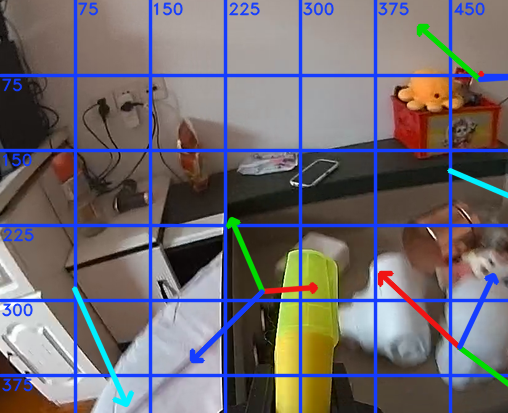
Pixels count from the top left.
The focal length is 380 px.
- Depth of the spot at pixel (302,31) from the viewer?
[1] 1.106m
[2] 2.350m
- 1
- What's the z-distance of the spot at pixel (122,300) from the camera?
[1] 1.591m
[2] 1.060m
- 2
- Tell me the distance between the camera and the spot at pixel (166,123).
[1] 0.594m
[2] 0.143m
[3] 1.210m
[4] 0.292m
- 3
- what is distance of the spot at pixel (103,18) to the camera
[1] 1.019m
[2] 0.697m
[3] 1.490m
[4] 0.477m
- 1
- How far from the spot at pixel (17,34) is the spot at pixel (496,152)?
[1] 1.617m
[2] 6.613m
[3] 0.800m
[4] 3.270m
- 1
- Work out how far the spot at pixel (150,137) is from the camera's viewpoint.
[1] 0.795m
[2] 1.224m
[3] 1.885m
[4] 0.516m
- 2
